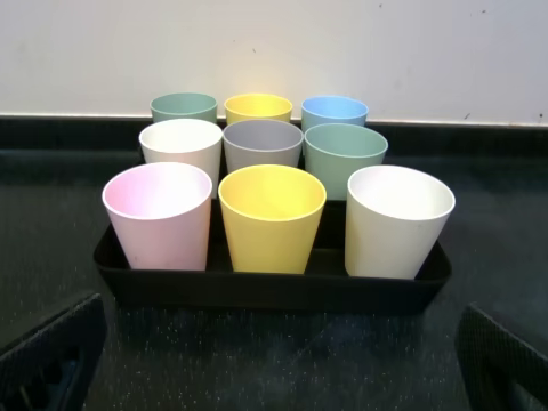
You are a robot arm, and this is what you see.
### How far apart are the low black upstand @ (x=18, y=121) and the tray @ (x=270, y=290) in real space, point to point? (in inches) Digits only.
16.2

### If I drew a straight line from the plain off-white wall @ (x=270, y=46) to pixel (x=21, y=314), how long would it be? (in inches) Digits only.
14.4

### What's the spatial distance between pixel (x=442, y=199) and pixel (x=313, y=309)? (in inches) Digits only.
4.8

